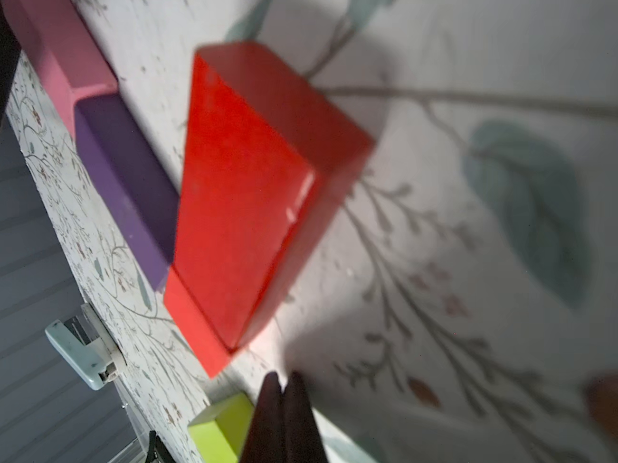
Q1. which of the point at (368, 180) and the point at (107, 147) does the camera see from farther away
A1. the point at (107, 147)

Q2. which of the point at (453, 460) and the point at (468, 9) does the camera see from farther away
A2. the point at (453, 460)

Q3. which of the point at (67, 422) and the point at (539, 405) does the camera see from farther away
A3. the point at (67, 422)

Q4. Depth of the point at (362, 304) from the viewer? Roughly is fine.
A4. around 0.07 metres

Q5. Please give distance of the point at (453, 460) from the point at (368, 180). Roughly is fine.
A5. around 0.05 metres

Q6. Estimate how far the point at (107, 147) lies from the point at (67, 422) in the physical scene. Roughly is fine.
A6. around 0.64 metres

